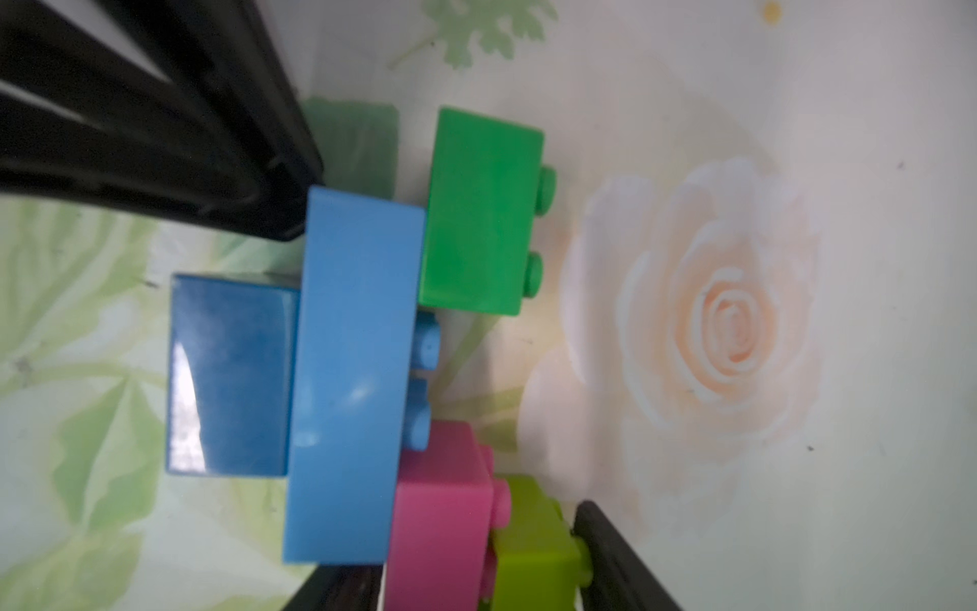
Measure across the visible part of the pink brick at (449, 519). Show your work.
True span ≈ 2.2 cm
Edge pixels: (393, 513), (493, 525)
Apparent span = √((493 - 393)² + (525 - 513)²) = 101 px
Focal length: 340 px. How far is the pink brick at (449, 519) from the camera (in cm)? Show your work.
Distance from the camera = focal length · true span / apparent span = 340 · 2.2 / 101 = 7.4 cm
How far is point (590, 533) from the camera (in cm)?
8.1
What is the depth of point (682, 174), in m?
0.109
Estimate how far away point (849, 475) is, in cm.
13.8
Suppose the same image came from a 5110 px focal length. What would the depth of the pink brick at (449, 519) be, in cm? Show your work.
Distance from the camera = focal length · true span / apparent span = 5110 · 2.2 / 101 = 111.3 cm
